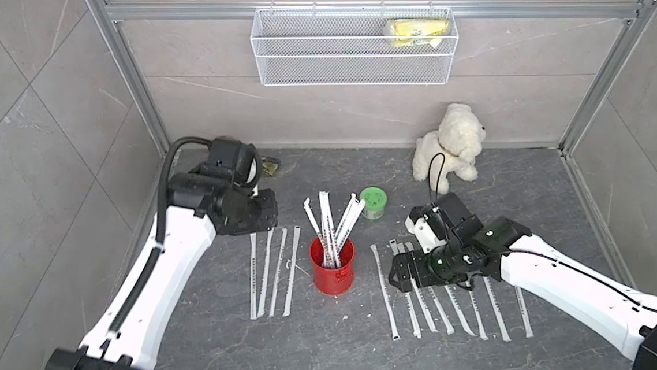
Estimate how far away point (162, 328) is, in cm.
45.7
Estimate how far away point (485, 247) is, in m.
0.582
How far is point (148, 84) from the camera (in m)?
1.118
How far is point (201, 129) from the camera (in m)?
1.227
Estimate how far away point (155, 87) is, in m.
1.120
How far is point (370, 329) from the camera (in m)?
0.896
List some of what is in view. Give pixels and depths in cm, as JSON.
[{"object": "wrapped white straw eleventh", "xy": [271, 232], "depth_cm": 103.9}, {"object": "bundle of wrapped white straws", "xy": [331, 236], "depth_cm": 89.6}, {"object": "red cup container", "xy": [334, 281], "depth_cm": 88.7}, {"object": "green lid jar", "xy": [375, 199], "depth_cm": 105.0}]
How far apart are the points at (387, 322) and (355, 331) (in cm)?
6.9
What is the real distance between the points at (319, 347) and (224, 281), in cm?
26.9
